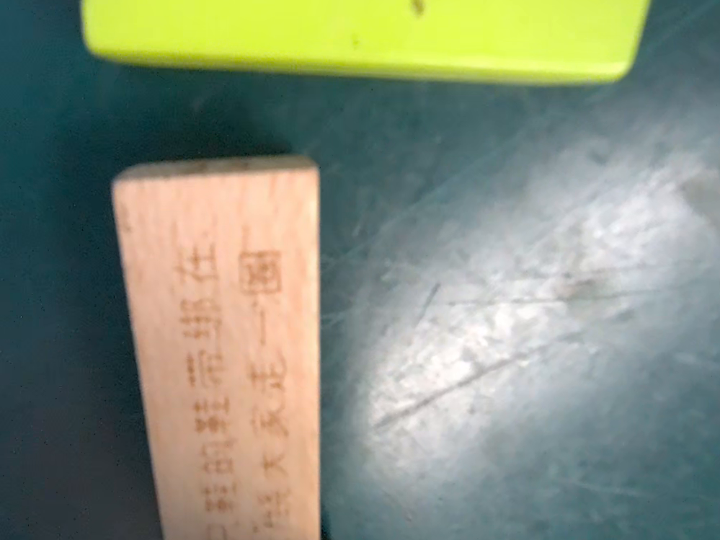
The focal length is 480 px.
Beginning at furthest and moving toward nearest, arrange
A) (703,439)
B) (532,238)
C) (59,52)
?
(703,439) → (532,238) → (59,52)

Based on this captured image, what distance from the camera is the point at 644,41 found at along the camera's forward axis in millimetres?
71

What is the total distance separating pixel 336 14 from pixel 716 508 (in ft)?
0.351

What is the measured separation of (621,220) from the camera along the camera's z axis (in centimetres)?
8.1

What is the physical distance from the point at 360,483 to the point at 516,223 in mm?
49

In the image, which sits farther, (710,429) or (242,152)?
(710,429)

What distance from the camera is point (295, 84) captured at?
0.063 meters

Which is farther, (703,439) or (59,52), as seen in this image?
(703,439)

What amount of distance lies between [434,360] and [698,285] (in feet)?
0.133

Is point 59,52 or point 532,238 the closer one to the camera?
point 59,52

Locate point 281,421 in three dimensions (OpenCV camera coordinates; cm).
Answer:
(-1.1, 1.9, 6.5)

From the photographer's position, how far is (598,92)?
0.073 meters

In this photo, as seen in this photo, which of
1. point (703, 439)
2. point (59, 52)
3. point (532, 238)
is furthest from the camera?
point (703, 439)

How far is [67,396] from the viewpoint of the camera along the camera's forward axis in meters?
0.073

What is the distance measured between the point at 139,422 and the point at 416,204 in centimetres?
5.6

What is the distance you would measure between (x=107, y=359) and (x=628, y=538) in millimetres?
100

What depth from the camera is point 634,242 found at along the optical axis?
83mm

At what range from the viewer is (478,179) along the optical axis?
7.4 cm

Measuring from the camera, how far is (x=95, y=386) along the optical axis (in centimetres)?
7.3

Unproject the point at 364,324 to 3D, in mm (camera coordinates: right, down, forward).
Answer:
(0, 8, 78)

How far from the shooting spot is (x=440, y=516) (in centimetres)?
9.5

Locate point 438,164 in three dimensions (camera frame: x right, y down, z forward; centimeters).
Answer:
(1.0, -1.4, 7.1)
